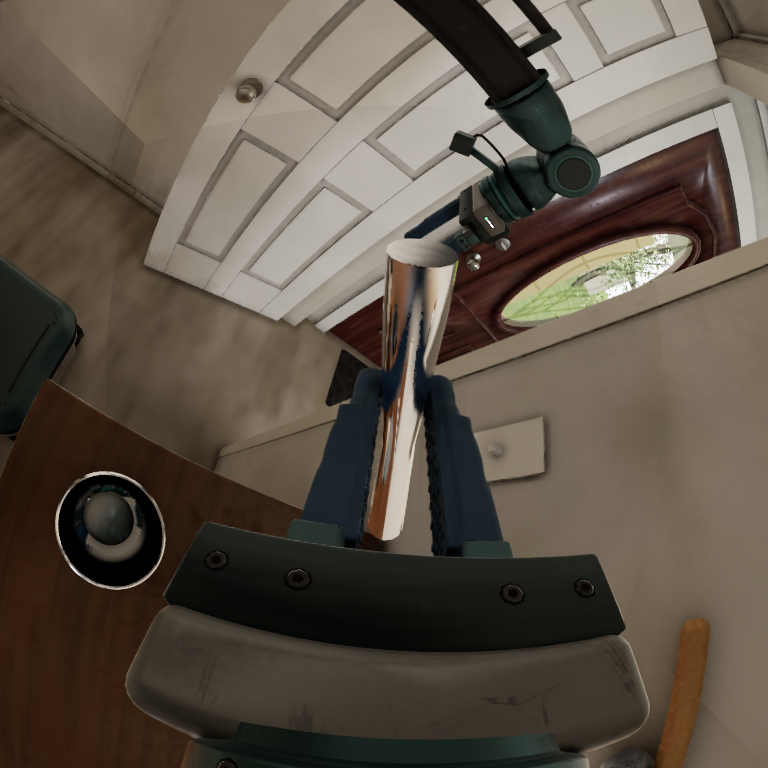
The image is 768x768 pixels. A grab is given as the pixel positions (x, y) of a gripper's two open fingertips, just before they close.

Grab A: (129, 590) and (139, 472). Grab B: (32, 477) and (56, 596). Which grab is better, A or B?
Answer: A

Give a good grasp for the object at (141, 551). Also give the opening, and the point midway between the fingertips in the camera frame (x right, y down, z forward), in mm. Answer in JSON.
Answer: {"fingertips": [[71, 571], [119, 463]], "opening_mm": 89, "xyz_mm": [-199, 91, 173]}

